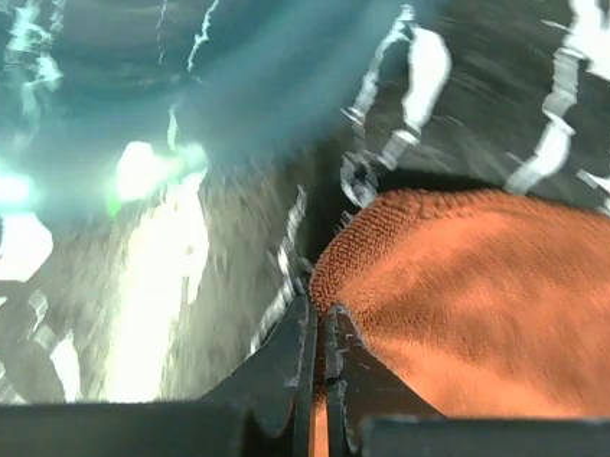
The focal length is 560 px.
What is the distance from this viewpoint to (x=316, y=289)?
16.1cm

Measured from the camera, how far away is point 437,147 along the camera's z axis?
0.17 m

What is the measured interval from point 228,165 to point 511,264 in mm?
89

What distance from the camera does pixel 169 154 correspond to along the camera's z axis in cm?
16.6

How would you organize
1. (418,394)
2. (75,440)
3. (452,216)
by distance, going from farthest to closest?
(452,216)
(418,394)
(75,440)

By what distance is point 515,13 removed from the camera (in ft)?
0.52

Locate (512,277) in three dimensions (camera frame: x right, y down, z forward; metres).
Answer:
(0.062, 0.015, 0.165)

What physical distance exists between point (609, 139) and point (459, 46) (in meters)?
0.05

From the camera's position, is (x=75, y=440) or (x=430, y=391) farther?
(x=430, y=391)

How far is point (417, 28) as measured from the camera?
6.29 inches

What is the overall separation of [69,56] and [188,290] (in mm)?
74

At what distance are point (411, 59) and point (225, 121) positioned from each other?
0.185ft

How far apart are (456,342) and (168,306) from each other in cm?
8.8

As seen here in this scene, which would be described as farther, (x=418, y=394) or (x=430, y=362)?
(x=430, y=362)

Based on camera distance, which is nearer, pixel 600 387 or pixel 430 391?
pixel 430 391

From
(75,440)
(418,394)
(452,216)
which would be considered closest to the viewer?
(75,440)

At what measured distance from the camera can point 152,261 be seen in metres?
0.17

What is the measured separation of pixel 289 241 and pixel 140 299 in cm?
4.9

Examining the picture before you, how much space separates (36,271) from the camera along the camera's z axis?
0.17 meters

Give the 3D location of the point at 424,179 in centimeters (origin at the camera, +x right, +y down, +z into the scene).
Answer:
(3.6, -1.5, 16.7)

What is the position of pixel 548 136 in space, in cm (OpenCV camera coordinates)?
(7.3, -2.7, 16.5)

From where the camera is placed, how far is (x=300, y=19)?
159 mm

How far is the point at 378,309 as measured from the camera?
16.2 cm
